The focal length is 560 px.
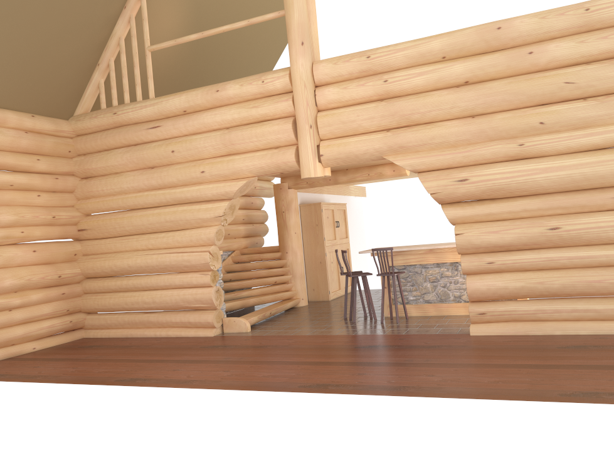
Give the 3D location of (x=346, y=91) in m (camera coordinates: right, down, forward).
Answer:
(0.63, -2.22, 8.89)

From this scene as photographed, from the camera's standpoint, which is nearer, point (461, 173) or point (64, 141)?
point (461, 173)

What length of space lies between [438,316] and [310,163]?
361 cm

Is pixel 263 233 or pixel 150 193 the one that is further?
pixel 263 233

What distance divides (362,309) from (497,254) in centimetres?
406

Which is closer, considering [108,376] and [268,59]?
[108,376]

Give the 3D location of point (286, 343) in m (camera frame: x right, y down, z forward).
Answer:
(-0.33, 1.78, 8.74)

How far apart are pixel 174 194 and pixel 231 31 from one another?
5.43m

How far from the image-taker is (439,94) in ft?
27.1

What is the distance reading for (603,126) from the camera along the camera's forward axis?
7.46 m

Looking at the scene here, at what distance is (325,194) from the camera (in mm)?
15452

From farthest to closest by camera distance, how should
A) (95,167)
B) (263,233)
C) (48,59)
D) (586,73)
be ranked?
(263,233) → (95,167) → (48,59) → (586,73)

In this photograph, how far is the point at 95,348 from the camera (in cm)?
984

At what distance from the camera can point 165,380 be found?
702 cm

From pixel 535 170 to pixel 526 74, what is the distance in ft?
4.57

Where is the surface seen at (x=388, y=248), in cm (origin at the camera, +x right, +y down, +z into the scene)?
(140, 32, 958)

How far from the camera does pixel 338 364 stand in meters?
7.05

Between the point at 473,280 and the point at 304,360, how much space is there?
274 cm

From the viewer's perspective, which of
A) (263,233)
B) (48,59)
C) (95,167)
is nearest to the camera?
(48,59)

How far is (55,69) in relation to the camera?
10.3 metres

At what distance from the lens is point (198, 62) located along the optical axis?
13.4 meters

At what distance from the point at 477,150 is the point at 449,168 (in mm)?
498

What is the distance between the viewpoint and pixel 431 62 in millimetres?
8450
